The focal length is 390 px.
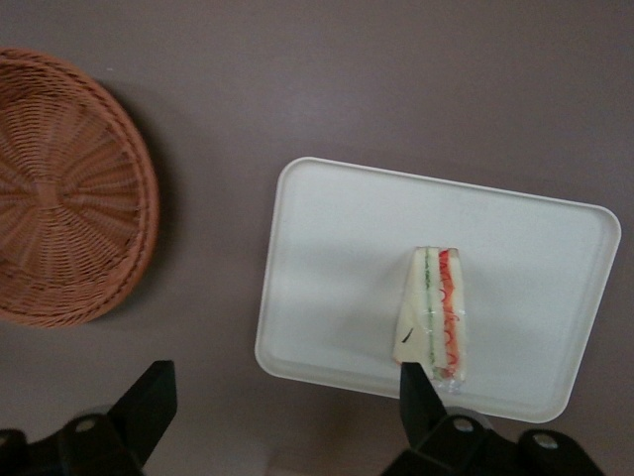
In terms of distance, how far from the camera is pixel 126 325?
479mm

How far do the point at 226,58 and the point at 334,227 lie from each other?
220 mm

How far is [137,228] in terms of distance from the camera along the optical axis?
0.44 meters

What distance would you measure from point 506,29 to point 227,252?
385mm

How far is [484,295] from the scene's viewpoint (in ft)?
1.46

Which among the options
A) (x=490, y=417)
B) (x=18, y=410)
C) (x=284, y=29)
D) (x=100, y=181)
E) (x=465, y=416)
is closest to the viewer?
(x=465, y=416)

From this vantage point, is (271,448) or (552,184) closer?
(552,184)

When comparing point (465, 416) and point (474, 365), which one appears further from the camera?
point (474, 365)

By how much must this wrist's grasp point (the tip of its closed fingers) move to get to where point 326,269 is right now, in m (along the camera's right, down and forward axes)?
(0.020, -0.022, 0.287)

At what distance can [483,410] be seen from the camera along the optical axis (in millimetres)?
468

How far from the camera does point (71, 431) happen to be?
0.329 ft

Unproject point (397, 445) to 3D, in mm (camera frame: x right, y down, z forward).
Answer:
(99, 257, 486)

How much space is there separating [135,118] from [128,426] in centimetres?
40.4

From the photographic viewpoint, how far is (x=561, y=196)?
1.376 ft

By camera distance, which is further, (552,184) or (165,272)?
(165,272)

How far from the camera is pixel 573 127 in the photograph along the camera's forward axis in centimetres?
40.6

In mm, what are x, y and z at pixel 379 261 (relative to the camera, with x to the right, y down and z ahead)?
(70, 21, 445)

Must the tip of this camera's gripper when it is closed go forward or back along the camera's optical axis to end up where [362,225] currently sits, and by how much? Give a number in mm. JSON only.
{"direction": "forward", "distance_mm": 276}

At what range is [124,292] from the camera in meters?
0.41

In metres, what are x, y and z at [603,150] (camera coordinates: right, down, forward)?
(0.304, -0.099, 0.408)

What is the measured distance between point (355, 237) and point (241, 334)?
0.18 meters

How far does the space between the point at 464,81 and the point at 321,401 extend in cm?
40.6

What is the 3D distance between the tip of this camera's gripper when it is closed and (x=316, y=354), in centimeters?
31.8

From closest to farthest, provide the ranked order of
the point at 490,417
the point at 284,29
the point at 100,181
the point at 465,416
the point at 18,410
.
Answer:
the point at 465,416 < the point at 284,29 < the point at 100,181 < the point at 490,417 < the point at 18,410

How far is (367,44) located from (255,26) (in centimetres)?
12.1

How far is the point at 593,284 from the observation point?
1.421 feet

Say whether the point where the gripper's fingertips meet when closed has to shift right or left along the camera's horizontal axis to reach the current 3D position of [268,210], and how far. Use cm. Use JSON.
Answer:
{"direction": "left", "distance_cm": 4.6}
